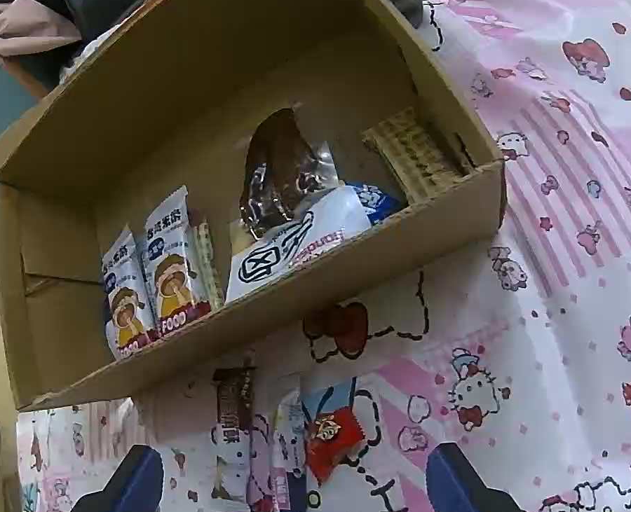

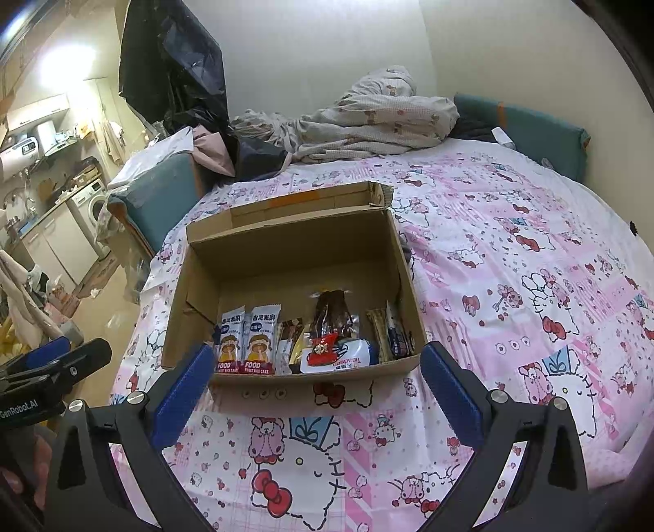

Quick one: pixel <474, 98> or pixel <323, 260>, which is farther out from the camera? Pixel <474, 98>
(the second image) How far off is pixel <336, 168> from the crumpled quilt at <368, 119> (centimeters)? Roughly 27.5 cm
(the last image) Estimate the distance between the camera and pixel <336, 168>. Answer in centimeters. Roughly 84.6 cm
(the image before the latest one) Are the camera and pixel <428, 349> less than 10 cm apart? No
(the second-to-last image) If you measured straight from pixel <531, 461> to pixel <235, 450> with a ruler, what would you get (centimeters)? Roughly 15.4 cm
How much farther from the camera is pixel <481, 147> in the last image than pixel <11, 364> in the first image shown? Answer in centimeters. 60.5 cm
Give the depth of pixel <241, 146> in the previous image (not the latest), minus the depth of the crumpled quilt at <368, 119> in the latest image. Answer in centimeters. -56.8 cm
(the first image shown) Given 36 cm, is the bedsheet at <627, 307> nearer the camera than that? Yes
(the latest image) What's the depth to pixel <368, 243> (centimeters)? Roughly 34.3 cm
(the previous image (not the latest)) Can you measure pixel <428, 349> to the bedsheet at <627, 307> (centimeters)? Roughly 10.0 cm
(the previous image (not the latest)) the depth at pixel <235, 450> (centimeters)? Roughly 21.6 cm
